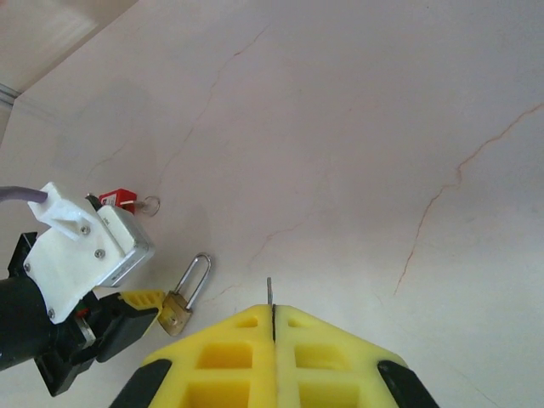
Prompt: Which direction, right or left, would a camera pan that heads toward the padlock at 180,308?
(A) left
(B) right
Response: A

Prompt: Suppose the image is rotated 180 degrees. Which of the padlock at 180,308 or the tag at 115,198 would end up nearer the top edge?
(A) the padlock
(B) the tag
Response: A

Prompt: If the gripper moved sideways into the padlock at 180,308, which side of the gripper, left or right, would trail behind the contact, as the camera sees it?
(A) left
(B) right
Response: B

